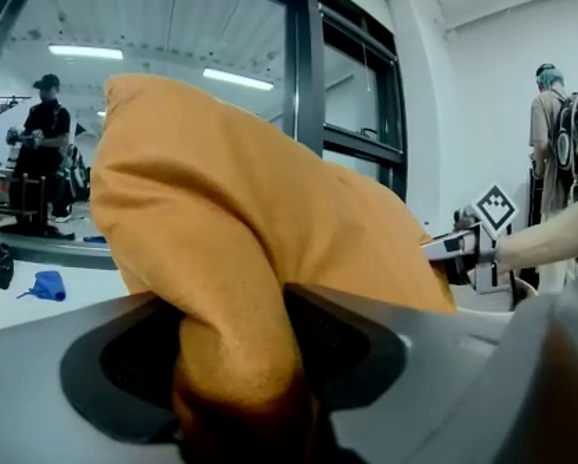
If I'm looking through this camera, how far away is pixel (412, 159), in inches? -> around 56.5 inches
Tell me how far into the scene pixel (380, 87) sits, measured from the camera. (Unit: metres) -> around 1.457 metres
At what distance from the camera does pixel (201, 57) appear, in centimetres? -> around 237.8 centimetres
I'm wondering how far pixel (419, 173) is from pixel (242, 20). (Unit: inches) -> around 104.5 inches
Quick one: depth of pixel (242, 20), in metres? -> around 1.731 metres
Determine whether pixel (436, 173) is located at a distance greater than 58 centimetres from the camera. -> yes
